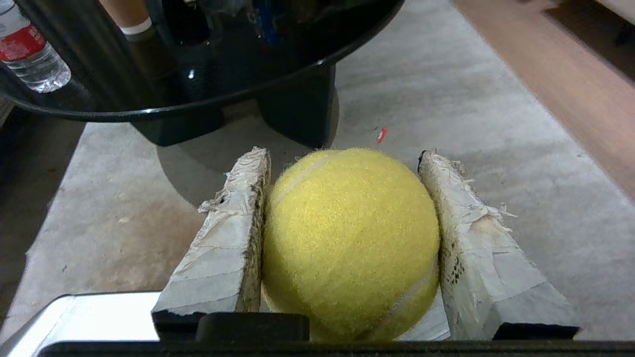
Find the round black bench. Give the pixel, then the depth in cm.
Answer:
(208, 106), 45.7 cm

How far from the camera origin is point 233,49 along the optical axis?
535mm

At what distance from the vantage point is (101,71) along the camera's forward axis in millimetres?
534

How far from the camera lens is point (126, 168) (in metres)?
0.985

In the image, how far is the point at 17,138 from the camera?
3.677 feet

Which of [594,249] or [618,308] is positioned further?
[594,249]

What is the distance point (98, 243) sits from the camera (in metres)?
0.837

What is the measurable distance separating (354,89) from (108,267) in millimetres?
899

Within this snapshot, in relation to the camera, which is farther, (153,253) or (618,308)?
(153,253)

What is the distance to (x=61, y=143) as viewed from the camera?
1.083m

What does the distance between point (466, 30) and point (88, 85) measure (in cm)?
130.1

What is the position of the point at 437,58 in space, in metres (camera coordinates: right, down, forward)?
(0.444, -0.450, 1.167)

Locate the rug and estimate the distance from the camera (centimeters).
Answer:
(471, 123), 96.5 centimeters

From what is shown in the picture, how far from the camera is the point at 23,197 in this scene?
3.143 feet

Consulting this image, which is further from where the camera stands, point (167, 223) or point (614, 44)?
point (614, 44)

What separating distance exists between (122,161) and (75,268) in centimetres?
35.2

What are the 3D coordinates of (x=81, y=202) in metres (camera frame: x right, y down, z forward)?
(-0.694, 0.068, 0.924)

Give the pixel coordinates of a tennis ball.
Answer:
(350, 242)

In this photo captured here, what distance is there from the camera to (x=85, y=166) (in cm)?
100.9

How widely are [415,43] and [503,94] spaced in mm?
394
